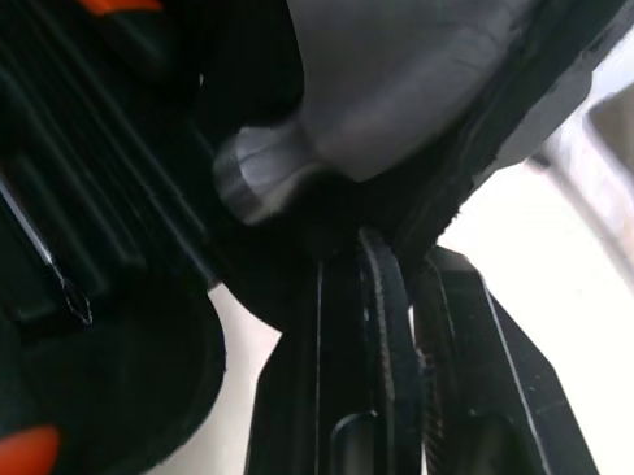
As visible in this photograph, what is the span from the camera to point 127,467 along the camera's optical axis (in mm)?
88

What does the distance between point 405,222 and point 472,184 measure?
0.012 m

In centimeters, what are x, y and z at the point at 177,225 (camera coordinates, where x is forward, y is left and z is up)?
(11.9, 3.2, 0.3)

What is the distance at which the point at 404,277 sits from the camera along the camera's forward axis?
80mm

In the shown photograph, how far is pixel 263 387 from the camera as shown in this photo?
0.065 meters

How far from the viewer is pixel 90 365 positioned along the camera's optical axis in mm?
104

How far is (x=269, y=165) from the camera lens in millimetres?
99

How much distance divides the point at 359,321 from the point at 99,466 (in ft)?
0.179

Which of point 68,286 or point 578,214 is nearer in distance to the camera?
point 68,286

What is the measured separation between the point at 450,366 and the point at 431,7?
49mm

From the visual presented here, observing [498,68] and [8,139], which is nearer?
[498,68]

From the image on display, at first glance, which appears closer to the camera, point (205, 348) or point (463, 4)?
point (463, 4)

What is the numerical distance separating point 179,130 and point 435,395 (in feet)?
0.297

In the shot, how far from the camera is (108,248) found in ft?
0.379

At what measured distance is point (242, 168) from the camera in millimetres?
101

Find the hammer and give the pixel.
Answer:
(393, 51)

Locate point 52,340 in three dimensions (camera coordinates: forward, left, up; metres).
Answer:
(0.105, 0.053, -0.021)

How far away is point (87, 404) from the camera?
3.82 inches
